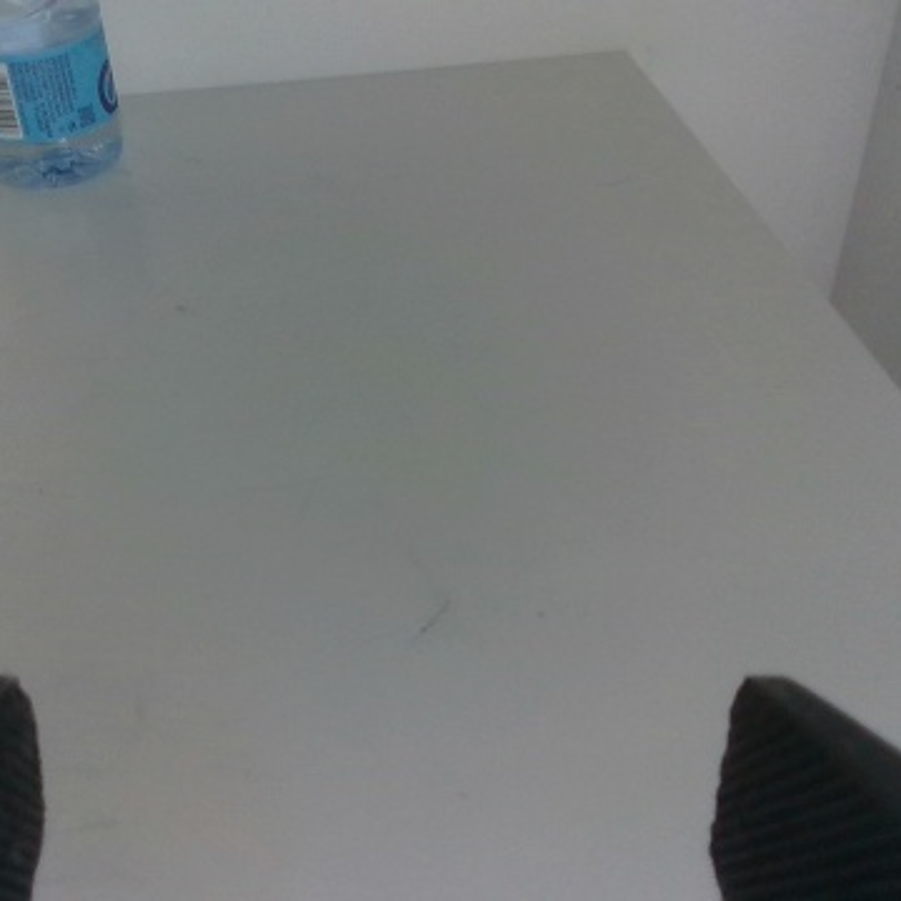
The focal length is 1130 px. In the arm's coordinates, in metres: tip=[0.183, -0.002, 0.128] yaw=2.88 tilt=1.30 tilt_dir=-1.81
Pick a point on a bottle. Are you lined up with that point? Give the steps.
Bottle: pixel (31, 53)
Going straight down, the gripper lands: below the image
Gap right in the image ≈ -0.137 m
Gap up in the image ≈ 0.414 m
Image right, in the arm's axes = (cos(yaw), sin(yaw)) = (cos(2.88), sin(2.88)) = (-0.966, 0.259)
Image up, in the arm's axes = (-sin(yaw), cos(yaw)) = (-0.259, -0.966)
Move = gap right · image right + gap up · image up = -0.137 · (-0.966, 0.259) + 0.414 · (-0.259, -0.966) = (0.025, -0.435) m
Target = tip + move = (0.183, -0.002) + (0.025, -0.435) = (0.208, -0.437) m
Length of the move = √(0.025² + (-0.435)²) = 0.436 m
Lined up (within 0.02 m)? 0.436 ≥ 0.02, so no
